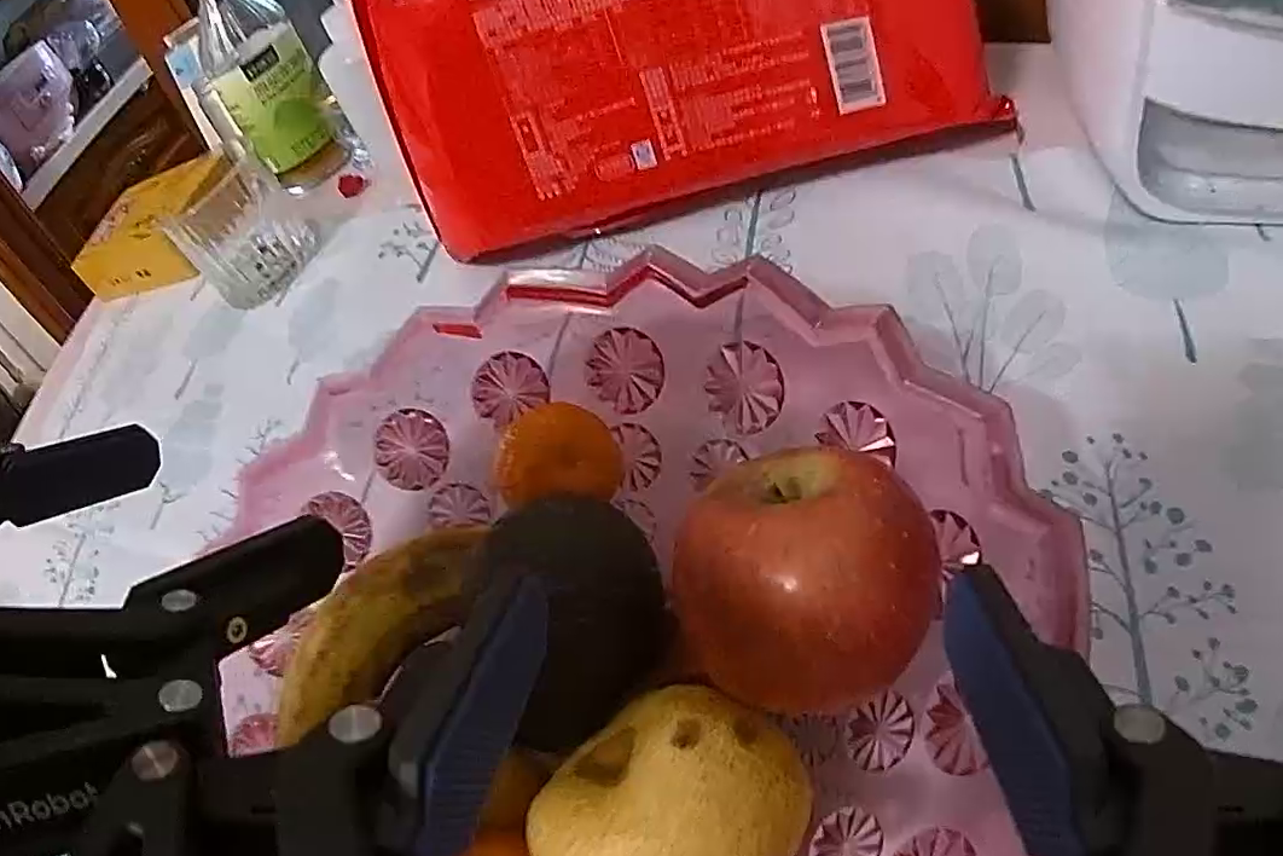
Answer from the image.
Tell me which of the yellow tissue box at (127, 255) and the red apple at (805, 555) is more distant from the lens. The yellow tissue box.
